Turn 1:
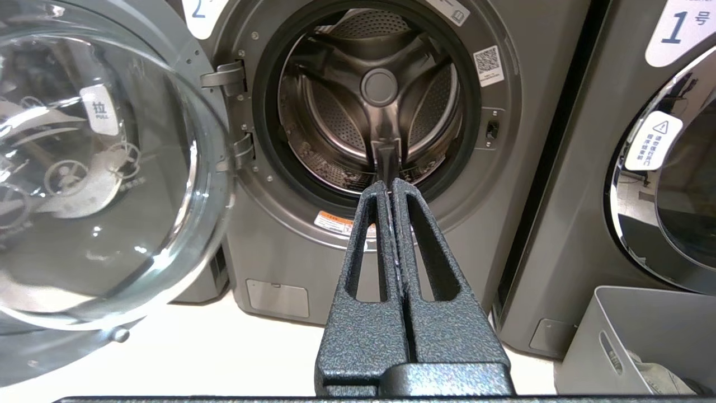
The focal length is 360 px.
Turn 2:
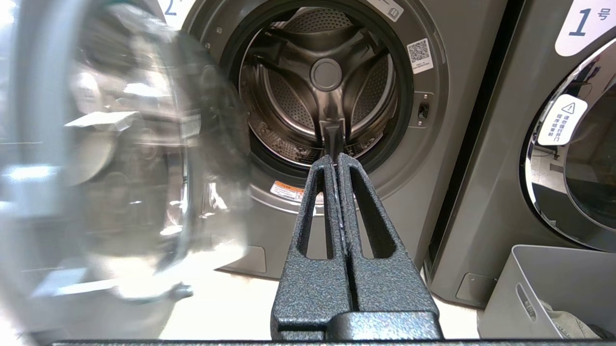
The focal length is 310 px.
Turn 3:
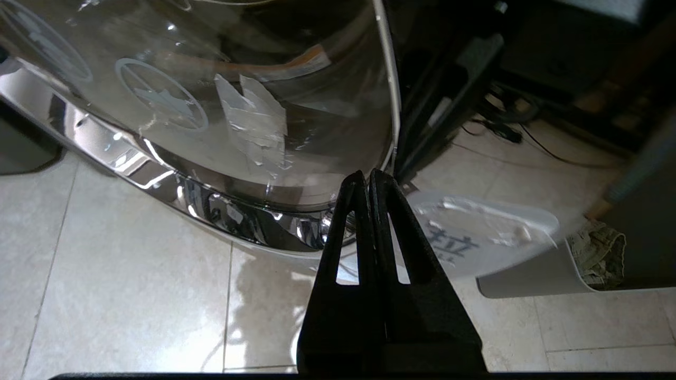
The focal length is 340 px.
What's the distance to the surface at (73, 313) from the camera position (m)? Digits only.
0.656
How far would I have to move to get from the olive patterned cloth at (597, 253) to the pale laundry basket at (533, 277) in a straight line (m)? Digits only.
0.305
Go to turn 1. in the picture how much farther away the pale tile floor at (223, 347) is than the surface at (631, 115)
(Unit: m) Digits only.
0.342
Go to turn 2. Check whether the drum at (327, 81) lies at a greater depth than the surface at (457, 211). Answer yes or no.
yes
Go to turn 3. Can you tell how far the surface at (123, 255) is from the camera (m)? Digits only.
0.708
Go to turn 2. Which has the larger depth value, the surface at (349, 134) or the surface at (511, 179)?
surface at (349, 134)
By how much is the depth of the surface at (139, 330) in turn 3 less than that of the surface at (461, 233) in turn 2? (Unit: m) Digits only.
0.157
